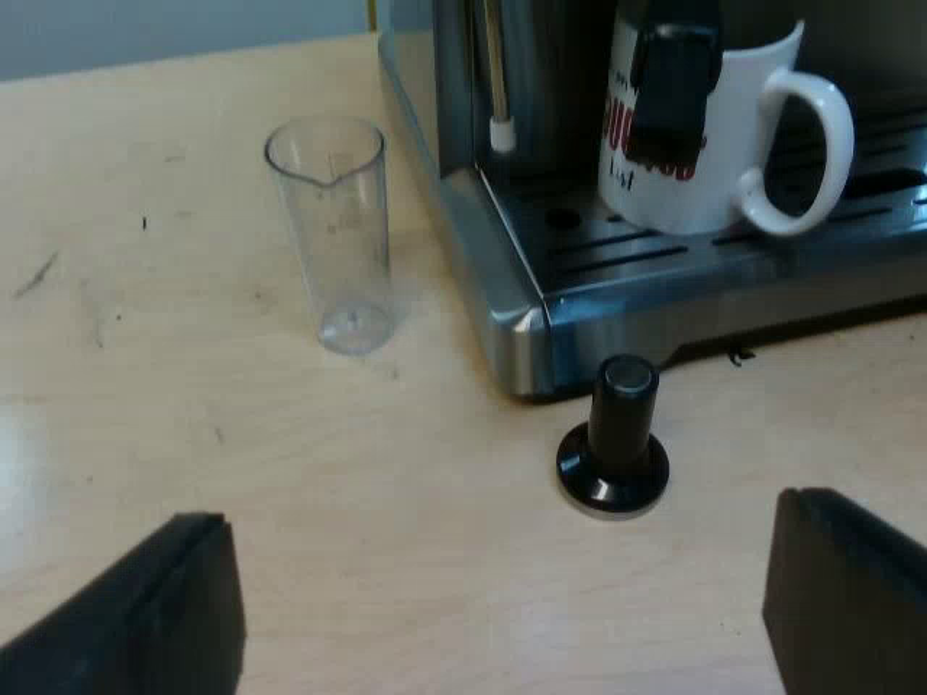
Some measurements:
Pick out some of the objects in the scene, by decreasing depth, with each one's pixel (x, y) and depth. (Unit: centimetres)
silver espresso machine: [500, 103]; 42.1 cm
clear plastic measuring cup: [329, 171]; 41.0 cm
white mug: [724, 187]; 40.6 cm
black coffee tamper: [610, 464]; 37.3 cm

